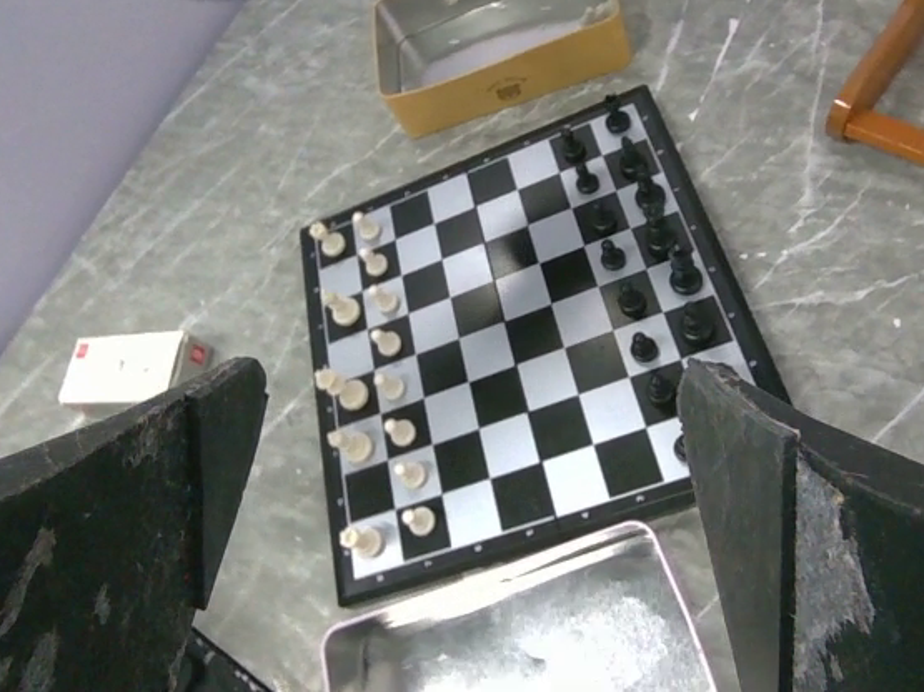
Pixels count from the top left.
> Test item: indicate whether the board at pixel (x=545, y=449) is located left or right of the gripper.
right
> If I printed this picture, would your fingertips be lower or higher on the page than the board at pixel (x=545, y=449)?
In the picture, the fingertips appear higher than the board at pixel (x=545, y=449).
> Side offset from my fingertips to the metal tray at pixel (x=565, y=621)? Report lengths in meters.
Looks like 0.042 m right.
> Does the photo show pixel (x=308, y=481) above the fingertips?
No.
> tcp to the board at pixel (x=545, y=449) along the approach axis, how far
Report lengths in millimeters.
It's 119 mm.
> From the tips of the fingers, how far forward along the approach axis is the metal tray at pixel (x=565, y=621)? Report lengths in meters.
Around 0.033 m forward.
